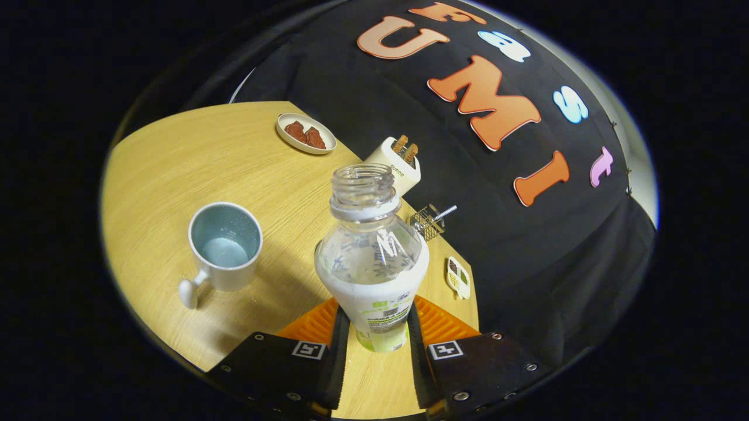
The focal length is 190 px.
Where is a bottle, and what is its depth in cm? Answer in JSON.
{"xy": [370, 252], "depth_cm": 8.0}
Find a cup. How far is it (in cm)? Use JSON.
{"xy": [224, 234], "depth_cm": 18.6}
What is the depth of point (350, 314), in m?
0.10
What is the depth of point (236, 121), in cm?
34.8
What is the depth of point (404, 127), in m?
0.56
